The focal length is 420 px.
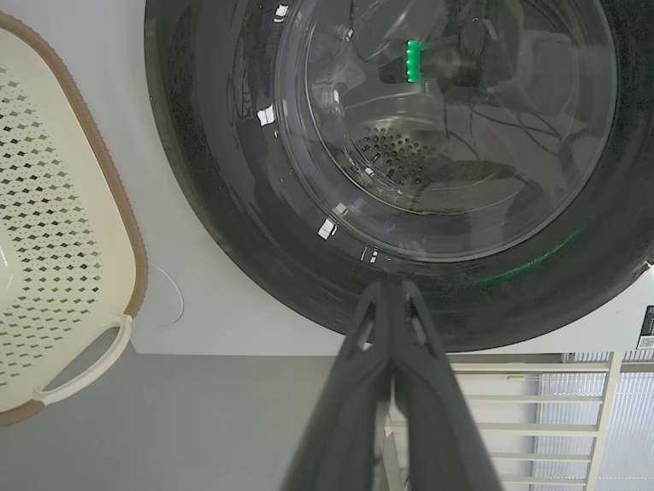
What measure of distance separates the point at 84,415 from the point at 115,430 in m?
0.059

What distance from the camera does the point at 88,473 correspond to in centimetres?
54.3

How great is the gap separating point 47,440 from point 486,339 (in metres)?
0.469

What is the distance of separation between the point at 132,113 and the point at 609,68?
1.323 feet

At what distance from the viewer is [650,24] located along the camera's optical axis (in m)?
0.237

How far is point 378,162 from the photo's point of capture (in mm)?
382

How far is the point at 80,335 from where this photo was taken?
1.338ft

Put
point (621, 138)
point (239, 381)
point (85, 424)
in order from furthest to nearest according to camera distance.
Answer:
point (239, 381), point (85, 424), point (621, 138)

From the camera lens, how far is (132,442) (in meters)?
0.609

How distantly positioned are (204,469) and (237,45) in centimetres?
69.5

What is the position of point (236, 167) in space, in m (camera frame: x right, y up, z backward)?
(-0.073, 0.065, -0.360)

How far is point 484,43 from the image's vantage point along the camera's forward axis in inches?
12.20

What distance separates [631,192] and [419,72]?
0.651 ft

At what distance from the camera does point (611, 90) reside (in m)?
0.278

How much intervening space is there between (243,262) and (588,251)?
0.995 feet

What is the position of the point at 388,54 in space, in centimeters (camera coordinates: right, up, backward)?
(5.1, 16.0, -33.5)

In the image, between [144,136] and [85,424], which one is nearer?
[144,136]

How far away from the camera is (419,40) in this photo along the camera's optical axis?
0.325 metres

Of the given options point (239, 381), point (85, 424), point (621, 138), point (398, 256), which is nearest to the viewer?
point (621, 138)

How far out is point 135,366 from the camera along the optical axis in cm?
61.8

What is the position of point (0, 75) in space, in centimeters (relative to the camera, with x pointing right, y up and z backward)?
(-26.5, 13.9, -37.0)

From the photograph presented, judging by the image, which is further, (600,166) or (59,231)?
(59,231)
